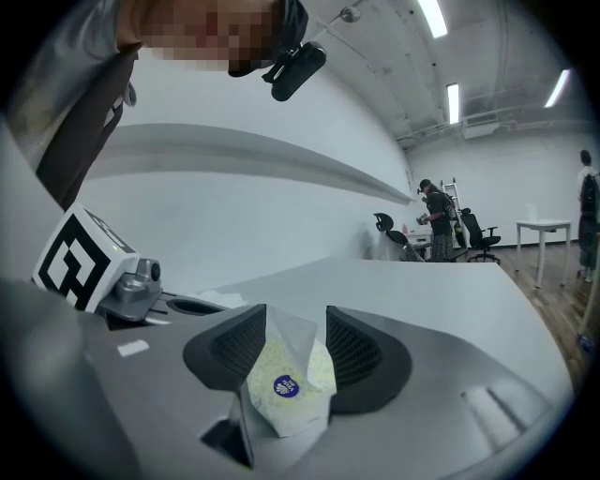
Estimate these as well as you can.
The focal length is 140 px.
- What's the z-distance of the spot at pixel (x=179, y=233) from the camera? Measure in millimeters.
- I'd say 525 mm.
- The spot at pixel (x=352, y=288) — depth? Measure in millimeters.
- The depth is 487 mm.
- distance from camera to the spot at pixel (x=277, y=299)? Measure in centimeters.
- About 47.3 cm from the camera.
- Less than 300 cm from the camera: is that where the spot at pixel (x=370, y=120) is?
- Yes
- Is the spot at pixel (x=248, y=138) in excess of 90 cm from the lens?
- No
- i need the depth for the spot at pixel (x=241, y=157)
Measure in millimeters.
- Estimated at 716 mm.
